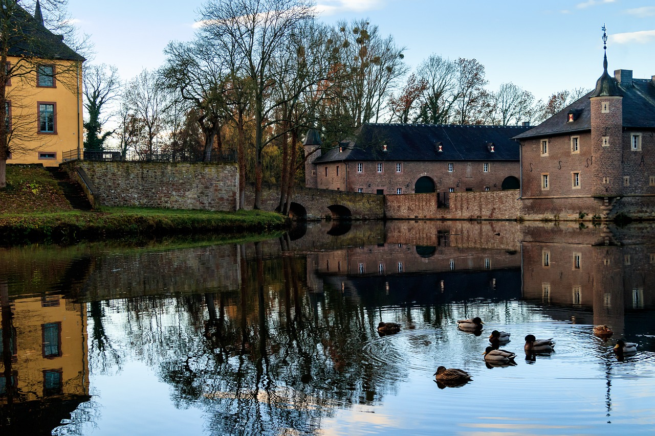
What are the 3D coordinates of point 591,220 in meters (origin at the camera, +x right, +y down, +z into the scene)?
(13.96, 0.11, 35.53)

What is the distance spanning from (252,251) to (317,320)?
1087cm

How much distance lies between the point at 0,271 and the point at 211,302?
6672mm

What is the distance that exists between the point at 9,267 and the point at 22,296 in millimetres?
4674

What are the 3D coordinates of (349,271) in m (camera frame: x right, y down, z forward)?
(0.48, 1.19, 14.98)

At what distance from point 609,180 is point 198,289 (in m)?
28.6

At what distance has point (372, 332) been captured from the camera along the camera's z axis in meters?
8.31

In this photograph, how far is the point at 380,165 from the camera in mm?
52281

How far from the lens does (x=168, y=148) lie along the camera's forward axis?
49.7 metres

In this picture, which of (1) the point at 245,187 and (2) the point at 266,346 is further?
(1) the point at 245,187

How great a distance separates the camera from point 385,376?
645cm

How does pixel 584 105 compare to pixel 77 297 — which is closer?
pixel 77 297

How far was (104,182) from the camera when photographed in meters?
33.2

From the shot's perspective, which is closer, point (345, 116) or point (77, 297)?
point (77, 297)

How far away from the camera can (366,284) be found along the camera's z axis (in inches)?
497

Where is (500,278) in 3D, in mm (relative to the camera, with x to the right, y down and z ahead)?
(3431, 1196, 13320)

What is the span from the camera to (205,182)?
3528cm

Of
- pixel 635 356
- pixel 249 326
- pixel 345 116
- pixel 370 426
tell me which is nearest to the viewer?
pixel 370 426

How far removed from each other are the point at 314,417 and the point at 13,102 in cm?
3421

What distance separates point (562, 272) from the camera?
13906 millimetres

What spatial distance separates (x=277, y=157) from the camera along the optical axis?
169 ft

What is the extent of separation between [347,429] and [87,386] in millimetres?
2666

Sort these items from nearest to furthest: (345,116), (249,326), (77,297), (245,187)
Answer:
(249,326), (77,297), (345,116), (245,187)
